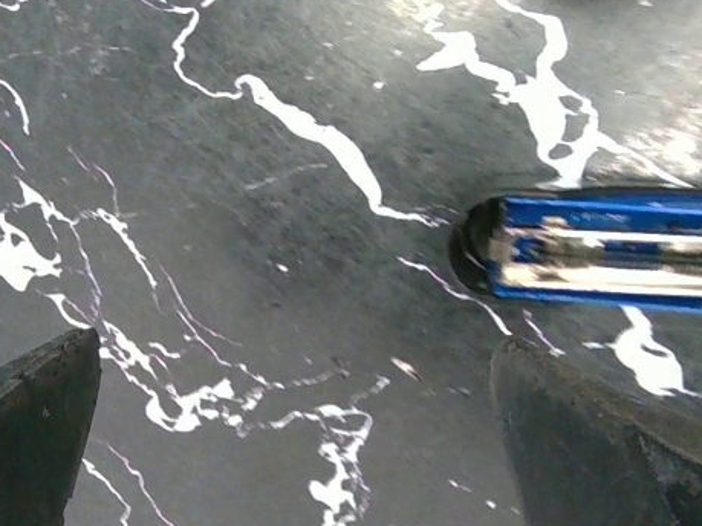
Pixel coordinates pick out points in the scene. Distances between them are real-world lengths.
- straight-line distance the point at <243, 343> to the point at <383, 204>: 2 inches
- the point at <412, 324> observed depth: 7 inches
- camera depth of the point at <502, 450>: 8 inches
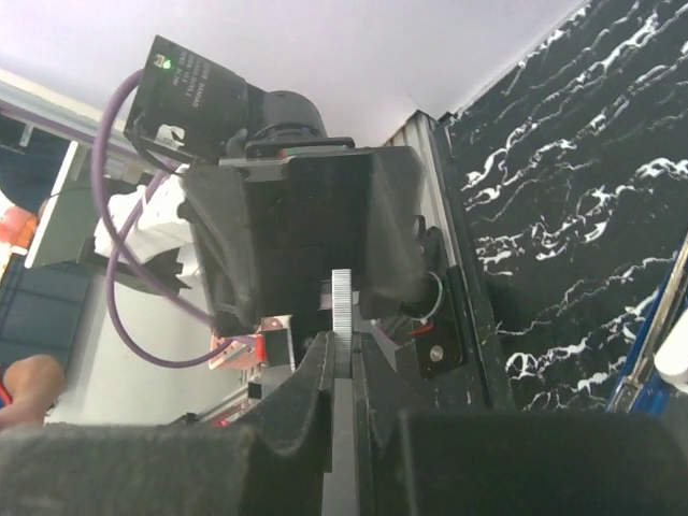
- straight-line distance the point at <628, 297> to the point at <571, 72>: 11 inches
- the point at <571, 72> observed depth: 21 inches
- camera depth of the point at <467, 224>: 24 inches
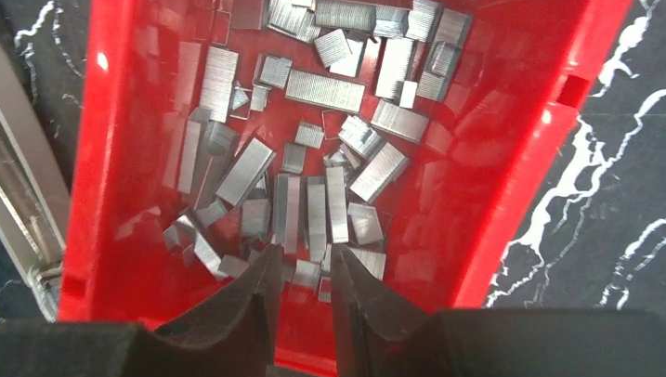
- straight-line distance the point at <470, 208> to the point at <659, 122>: 5 inches
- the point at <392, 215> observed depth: 7 inches
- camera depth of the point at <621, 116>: 7 inches
